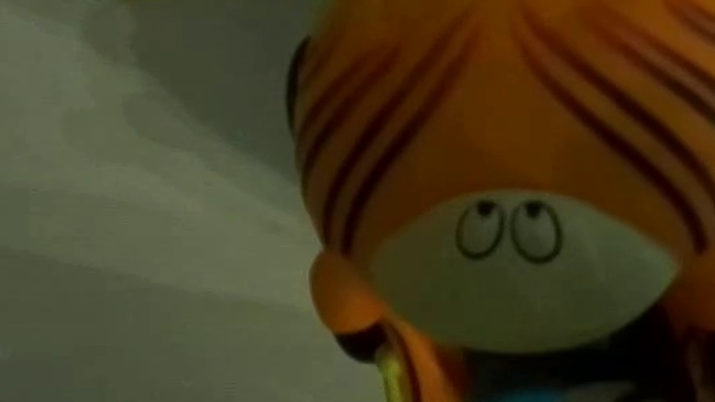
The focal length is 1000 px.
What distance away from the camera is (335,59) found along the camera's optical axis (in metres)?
0.154

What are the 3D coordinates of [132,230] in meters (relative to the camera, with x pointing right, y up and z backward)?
(-0.071, -0.010, -0.338)

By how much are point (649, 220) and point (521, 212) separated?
18mm

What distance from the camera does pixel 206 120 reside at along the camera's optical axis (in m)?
0.289

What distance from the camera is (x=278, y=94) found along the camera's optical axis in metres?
0.269

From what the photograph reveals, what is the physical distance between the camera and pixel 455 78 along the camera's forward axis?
0.141 meters

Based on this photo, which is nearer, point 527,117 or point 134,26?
point 527,117

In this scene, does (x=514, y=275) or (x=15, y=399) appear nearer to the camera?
(x=514, y=275)

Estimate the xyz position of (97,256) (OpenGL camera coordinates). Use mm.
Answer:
(-87, -19, -357)

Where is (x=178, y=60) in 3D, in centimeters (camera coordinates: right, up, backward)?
(-4.7, 3.8, -28.1)

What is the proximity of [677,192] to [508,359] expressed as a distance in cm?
3.7

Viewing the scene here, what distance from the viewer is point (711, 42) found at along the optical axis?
5.42 inches

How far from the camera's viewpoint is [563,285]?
0.138 meters

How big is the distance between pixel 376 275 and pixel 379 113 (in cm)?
2.4

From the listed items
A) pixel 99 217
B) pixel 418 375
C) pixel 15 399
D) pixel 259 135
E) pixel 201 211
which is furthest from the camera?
pixel 15 399

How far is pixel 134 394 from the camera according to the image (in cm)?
40.2

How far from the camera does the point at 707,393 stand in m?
0.141

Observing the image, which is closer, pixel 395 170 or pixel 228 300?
pixel 395 170

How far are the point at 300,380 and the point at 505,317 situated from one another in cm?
20.8

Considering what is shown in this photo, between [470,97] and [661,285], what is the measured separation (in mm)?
38

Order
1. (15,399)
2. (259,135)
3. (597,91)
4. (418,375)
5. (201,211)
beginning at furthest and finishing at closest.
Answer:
(15,399)
(201,211)
(259,135)
(418,375)
(597,91)

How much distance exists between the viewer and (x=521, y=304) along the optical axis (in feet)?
0.460

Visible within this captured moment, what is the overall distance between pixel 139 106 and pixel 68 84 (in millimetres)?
26
